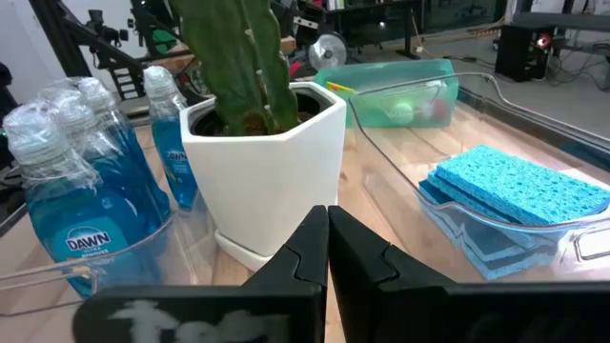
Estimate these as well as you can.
Of the spot at pixel (158, 124) and the spot at pixel (590, 26), the one farther from the camera is the spot at pixel (590, 26).
Of the spot at pixel (560, 109) and the spot at pixel (312, 212), the one farther from the camera is the spot at pixel (560, 109).
Of the spot at pixel (149, 91) and the spot at pixel (513, 75), the one farther from the camera is the spot at pixel (513, 75).
The distance of the spot at pixel (590, 26) from the spot at pixel (312, 212) is about 358.0 cm.
The spot at pixel (143, 322) has a depth from the camera of 3.3 cm.
Straight-line distance, the spot at pixel (513, 75) to the spot at pixel (158, 124): 363.1 cm.
